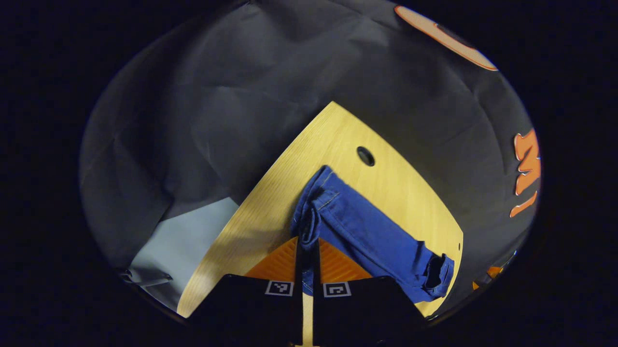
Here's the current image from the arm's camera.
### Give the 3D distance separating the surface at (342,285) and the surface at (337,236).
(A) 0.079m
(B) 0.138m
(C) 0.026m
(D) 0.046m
B

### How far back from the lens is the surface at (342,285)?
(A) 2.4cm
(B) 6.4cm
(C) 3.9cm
B

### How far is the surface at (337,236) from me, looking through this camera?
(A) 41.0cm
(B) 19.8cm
B

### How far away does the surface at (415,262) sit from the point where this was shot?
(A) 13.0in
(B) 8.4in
B

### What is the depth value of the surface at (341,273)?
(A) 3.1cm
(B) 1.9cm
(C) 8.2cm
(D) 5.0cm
C

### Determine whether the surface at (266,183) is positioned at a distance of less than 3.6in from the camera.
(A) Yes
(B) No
B

